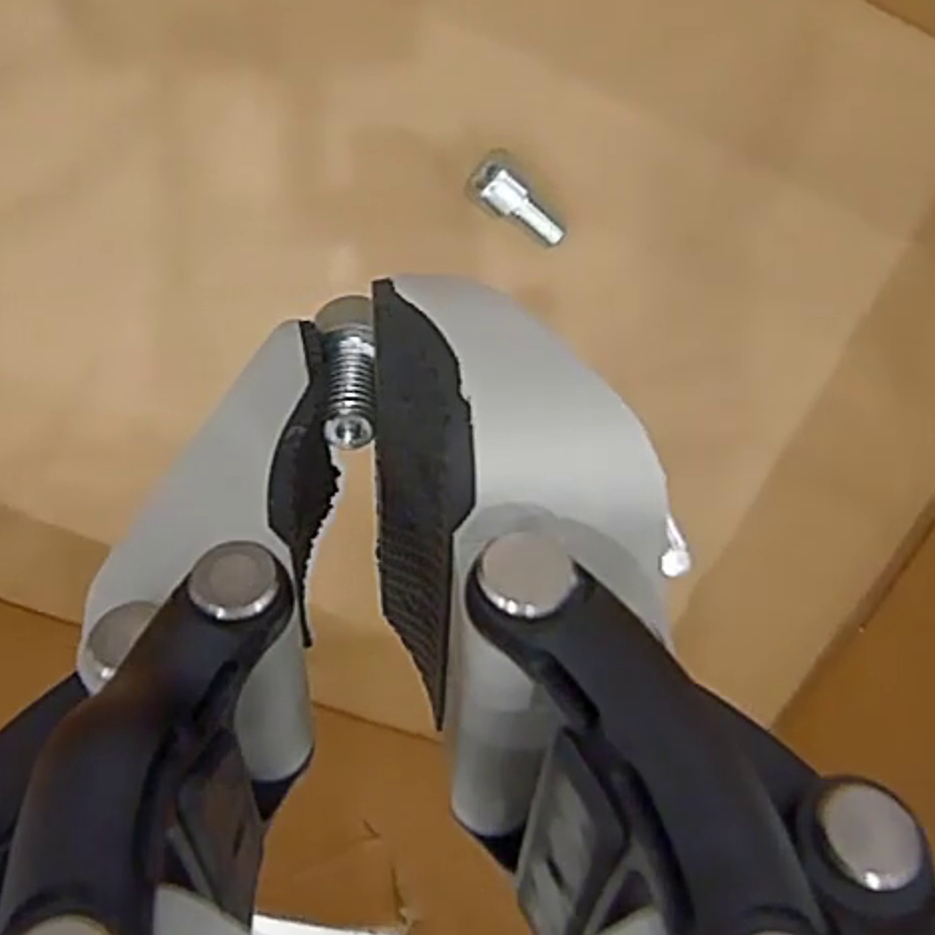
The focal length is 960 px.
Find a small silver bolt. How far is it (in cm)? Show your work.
Position in the image: (503, 186)
Opposite edges: (477, 165), (556, 244)
Size in the image = sqrt((556 - 477)^2 + (244 - 165)^2) = 112 px
True size: about 2.3 cm
Distance = focal length * true size / size in the image = 960 * 2.3 / 112 = 19.7 cm
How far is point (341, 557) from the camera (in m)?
0.230
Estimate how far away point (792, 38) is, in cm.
18.8
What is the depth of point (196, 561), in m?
0.093
